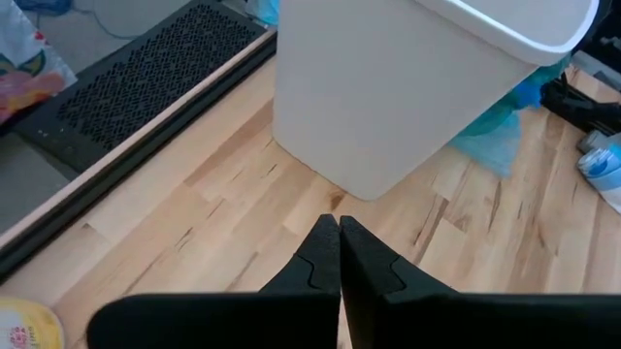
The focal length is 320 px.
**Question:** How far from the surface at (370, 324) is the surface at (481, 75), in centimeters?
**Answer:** 19.9 centimetres

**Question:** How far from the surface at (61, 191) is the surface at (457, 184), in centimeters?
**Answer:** 52.8 centimetres

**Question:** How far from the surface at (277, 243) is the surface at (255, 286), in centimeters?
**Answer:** 5.6 centimetres

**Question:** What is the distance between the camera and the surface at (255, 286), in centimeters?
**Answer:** 36.0 centimetres

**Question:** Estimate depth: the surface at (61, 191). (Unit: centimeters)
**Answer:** 35.9 centimetres

